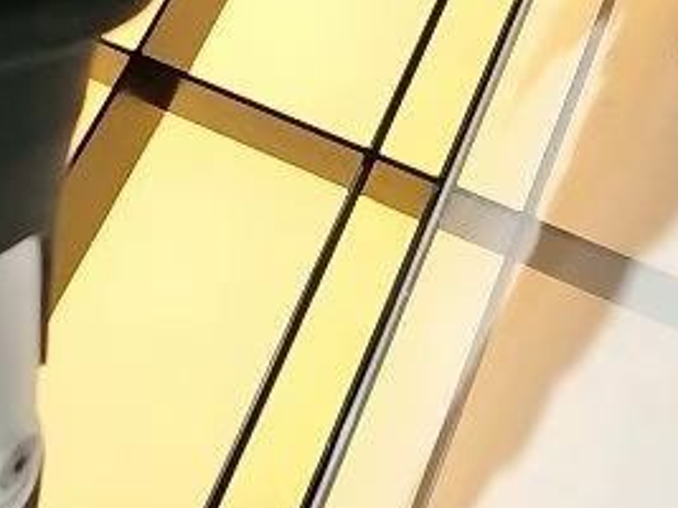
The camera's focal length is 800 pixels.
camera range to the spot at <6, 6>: 5.2 centimetres
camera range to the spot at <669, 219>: 13.7 centimetres
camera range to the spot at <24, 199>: 6.3 centimetres
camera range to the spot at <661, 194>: 14.4 centimetres
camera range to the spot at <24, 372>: 7.4 centimetres
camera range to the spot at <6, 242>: 6.4 centimetres
